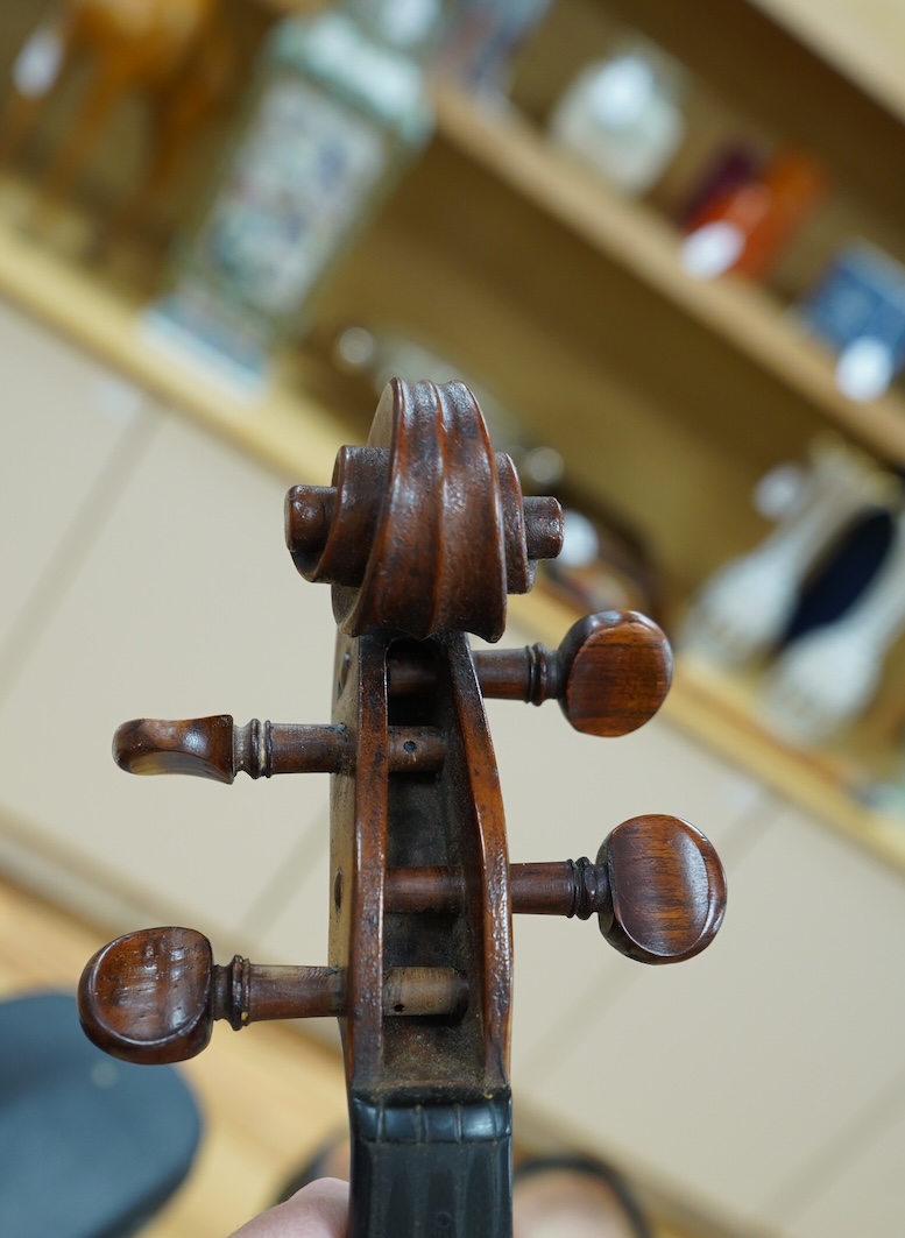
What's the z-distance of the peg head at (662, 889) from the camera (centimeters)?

25.7

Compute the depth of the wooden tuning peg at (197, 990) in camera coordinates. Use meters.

0.245

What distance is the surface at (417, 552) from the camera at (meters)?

0.244

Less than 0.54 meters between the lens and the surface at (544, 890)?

Yes

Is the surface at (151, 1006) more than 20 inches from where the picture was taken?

No

